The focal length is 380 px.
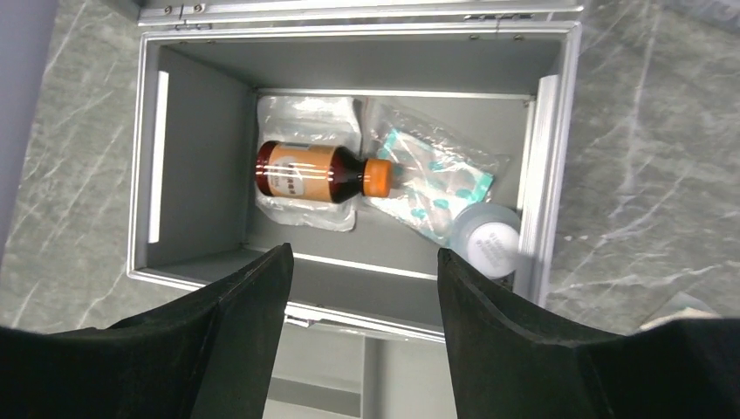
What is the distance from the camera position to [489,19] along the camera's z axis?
0.181 m

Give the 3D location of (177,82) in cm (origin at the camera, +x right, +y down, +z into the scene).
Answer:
(-13.7, -8.6, 25.8)

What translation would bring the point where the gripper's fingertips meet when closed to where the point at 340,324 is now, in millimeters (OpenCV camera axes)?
(-14, 46, 60)

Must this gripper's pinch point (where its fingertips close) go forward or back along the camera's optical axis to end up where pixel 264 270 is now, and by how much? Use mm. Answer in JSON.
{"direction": "back", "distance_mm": 35}

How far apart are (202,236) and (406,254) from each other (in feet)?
0.537

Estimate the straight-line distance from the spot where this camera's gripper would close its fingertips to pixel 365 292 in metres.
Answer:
0.115

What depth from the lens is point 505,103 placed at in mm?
286

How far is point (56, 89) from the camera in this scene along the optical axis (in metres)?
0.425

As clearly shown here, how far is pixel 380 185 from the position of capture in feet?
0.896

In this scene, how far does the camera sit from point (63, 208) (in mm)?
428

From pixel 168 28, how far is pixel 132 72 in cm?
21.0

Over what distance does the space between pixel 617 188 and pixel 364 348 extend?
231mm

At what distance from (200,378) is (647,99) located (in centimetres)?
31.3

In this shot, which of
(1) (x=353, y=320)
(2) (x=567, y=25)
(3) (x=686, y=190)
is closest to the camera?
(2) (x=567, y=25)

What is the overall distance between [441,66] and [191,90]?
177 mm

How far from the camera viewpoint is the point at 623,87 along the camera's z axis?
0.266 m

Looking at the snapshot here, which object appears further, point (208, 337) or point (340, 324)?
point (340, 324)

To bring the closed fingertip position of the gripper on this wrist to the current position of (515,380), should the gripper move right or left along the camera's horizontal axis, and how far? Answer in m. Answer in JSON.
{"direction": "right", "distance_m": 0.029}

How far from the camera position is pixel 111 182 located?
1.332 feet

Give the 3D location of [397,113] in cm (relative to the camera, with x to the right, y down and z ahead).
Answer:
(1.7, -7.7, 30.7)

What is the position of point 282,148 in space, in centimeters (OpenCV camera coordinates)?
(-7.1, -4.4, 28.5)

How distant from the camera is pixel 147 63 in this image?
0.781ft

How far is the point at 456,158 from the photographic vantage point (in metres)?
0.293

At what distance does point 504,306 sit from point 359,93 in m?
0.261

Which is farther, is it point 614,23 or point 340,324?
point 614,23

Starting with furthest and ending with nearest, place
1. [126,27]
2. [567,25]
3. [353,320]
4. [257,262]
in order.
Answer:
1. [126,27]
2. [353,320]
3. [567,25]
4. [257,262]

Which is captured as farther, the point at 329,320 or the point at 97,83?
the point at 97,83
